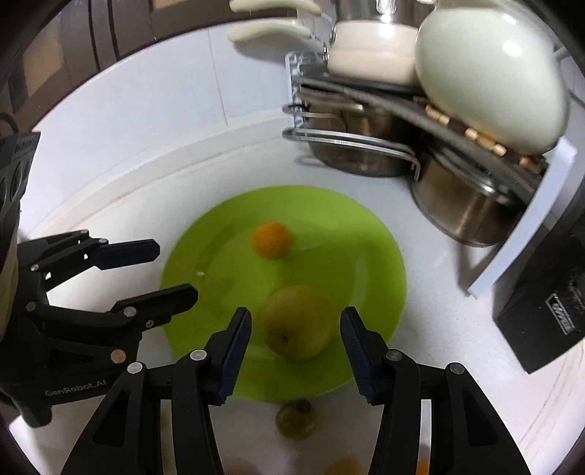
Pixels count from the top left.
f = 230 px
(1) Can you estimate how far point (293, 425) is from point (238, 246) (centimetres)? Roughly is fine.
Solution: 17
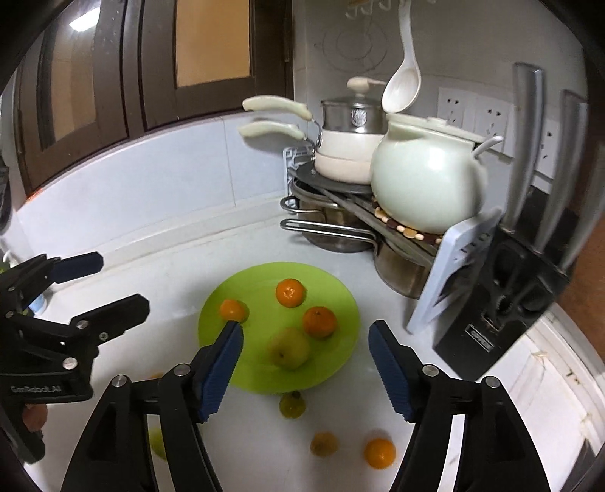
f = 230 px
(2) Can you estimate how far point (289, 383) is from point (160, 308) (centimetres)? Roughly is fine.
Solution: 26
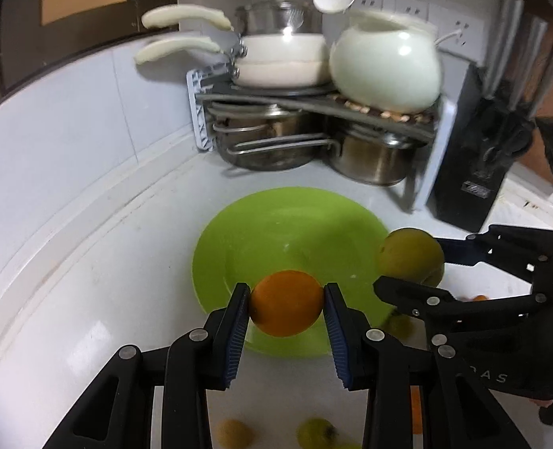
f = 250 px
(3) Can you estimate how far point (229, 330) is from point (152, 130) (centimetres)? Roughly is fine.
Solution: 40
